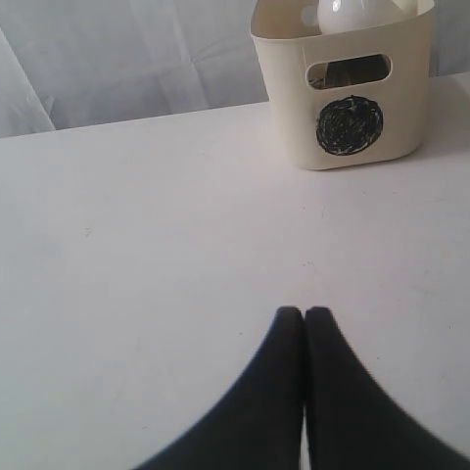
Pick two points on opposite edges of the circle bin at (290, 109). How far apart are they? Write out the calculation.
True size ≈ 15.9 cm
Opposite edges: (264, 85), (428, 85)
Apparent size = 428 - 264 = 164 px
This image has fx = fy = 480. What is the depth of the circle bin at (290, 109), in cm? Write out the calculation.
Depth = focal length * true size / apparent size = 480 * 15.9 / 164 = 46.5 cm
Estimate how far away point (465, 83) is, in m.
0.652
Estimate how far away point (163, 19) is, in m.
0.710
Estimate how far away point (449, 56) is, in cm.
71.9
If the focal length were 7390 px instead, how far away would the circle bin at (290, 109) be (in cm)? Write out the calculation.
Depth = focal length * true size / apparent size = 7390 * 15.9 / 164 = 716.5 cm
